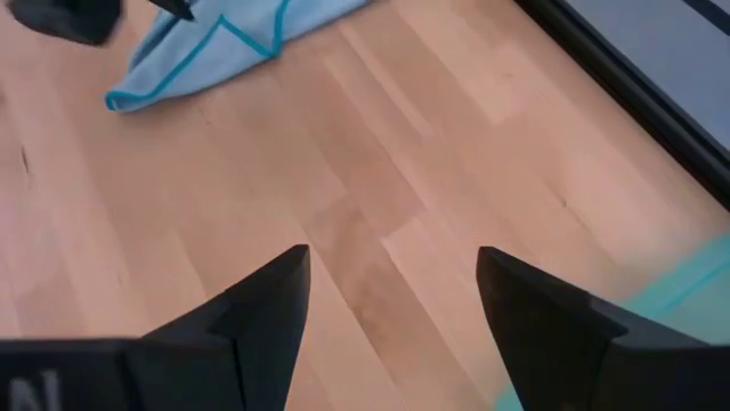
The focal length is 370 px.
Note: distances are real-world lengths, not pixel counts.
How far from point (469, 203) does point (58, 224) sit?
0.374 meters

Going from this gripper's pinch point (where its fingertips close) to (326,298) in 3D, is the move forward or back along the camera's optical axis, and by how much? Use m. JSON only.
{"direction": "forward", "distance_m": 0.191}

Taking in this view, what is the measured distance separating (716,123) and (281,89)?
1.288ft

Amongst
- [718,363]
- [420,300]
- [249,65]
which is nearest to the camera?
[718,363]

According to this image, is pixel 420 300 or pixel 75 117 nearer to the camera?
pixel 420 300

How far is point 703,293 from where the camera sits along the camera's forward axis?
0.277 metres

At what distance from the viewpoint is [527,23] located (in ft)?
1.213

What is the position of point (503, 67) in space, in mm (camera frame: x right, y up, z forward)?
(137, 133, 357)

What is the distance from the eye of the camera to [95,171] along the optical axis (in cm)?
35.2

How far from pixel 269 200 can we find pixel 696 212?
1.176 ft

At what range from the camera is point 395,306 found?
0.295 m

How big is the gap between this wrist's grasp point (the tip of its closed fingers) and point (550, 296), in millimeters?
45

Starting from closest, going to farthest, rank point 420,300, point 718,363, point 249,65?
point 718,363 < point 420,300 < point 249,65

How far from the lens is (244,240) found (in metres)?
0.318

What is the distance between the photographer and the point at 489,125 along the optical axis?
1.113ft

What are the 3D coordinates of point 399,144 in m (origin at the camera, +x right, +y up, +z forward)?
(0.033, 0.055, 0.340)

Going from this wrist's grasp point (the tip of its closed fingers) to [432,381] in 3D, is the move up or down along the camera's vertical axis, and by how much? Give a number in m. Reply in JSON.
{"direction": "down", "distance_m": 0.115}

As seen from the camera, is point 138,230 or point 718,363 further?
point 138,230

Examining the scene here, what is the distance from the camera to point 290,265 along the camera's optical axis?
0.088 m

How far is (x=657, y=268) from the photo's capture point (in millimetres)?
287

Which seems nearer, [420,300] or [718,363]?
[718,363]

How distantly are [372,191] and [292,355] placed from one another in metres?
0.247

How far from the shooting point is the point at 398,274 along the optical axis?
0.303 m

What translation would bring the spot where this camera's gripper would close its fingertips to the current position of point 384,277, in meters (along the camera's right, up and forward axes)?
(0.007, -0.042, 0.194)

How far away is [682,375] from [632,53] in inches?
15.75

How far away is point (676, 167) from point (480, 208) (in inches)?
6.77

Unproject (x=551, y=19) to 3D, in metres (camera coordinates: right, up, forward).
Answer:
(0.184, 0.181, 0.357)
